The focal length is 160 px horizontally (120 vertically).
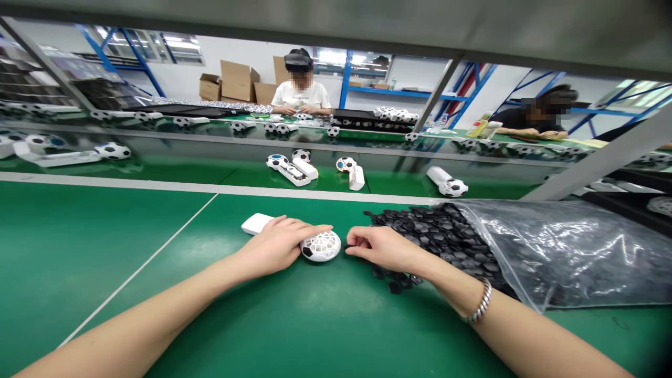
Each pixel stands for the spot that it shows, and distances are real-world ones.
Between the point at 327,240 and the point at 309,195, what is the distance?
0.575ft

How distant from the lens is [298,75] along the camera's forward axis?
1048 millimetres

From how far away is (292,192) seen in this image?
0.404 metres

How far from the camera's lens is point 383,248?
0.695 ft

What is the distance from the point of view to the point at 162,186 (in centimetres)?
40.1

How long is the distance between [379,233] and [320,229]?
8.7 centimetres

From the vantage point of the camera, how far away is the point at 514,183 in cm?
59.5

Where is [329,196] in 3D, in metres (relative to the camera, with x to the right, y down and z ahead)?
(-0.004, 0.023, 0.398)

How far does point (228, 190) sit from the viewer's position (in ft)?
1.312

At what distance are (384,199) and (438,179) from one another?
0.766ft

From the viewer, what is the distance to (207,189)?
0.399m

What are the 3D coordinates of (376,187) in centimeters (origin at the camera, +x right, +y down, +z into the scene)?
(37.6, -1.9, 137.1)

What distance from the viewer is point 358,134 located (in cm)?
115.2

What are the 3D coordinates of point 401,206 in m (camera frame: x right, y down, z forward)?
(0.173, 0.058, 0.405)

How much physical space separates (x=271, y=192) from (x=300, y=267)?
229 millimetres

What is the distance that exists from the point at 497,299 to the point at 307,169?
0.453 m

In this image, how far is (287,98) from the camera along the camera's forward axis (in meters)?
1.267
